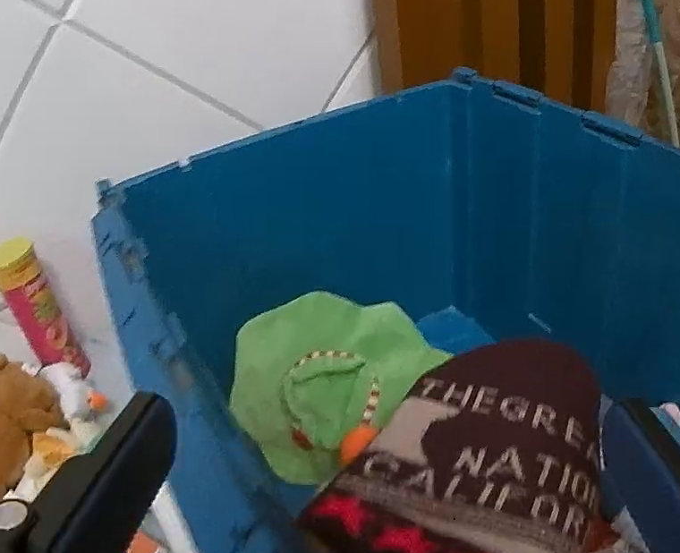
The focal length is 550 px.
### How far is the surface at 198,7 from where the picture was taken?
65.5 cm, roughly.

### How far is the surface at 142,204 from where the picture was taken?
46.9 cm, roughly.

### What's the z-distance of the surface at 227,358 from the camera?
Somewhere near 57.7 cm.

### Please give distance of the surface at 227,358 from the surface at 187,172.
It comes to 20.6 cm.

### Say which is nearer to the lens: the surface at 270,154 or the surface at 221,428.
The surface at 221,428 is nearer the lens.

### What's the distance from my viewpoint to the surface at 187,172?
Around 47.9 cm.

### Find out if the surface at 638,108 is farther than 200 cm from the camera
No

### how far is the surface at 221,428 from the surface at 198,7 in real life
approx 61.7 cm

